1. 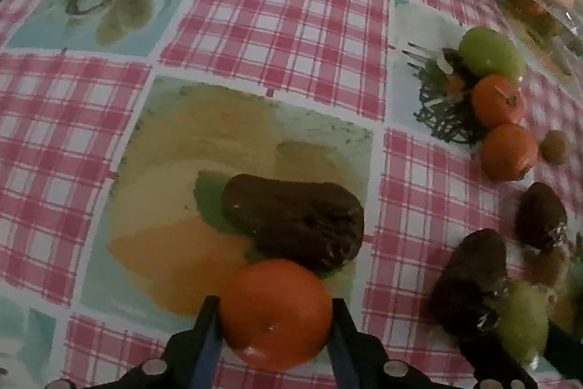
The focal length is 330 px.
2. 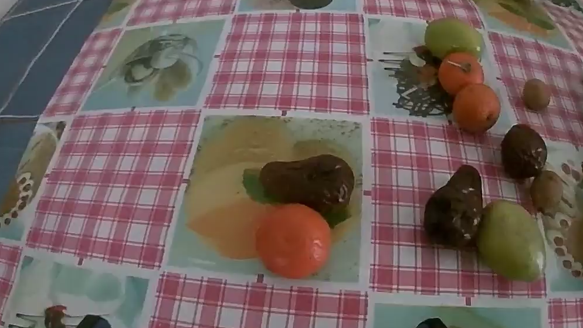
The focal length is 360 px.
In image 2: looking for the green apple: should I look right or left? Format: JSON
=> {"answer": "right"}
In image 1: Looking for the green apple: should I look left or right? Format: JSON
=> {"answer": "right"}
